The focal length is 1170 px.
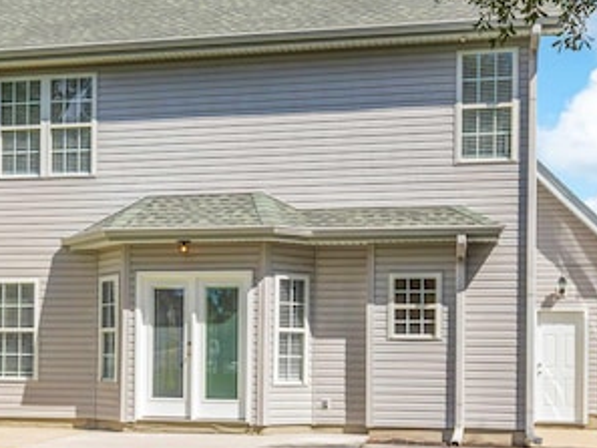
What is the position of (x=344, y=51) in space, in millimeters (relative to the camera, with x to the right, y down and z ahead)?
(651, -2458, 16725)

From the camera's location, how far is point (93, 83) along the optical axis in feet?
57.3

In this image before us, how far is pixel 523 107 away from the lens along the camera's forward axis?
16112 mm

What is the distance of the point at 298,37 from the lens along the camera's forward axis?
1650 cm

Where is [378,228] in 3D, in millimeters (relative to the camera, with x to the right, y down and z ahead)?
(1066, 51, 15908)

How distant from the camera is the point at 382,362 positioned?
53.6ft

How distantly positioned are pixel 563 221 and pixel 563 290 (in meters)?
1.09

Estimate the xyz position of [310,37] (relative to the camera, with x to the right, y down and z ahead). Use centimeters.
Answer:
(17, -263, 1649)

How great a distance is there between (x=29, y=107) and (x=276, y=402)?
5.91 metres

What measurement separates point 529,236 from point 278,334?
3.62 m

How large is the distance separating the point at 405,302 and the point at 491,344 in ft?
4.14

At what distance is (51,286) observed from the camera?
1744cm

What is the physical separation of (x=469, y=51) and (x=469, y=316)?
3.62 meters

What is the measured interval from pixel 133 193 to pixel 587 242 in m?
7.29

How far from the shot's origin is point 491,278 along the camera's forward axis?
16160mm

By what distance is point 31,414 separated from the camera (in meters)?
17.4

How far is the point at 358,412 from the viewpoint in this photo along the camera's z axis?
16480mm

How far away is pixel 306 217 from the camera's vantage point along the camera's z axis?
16.5m
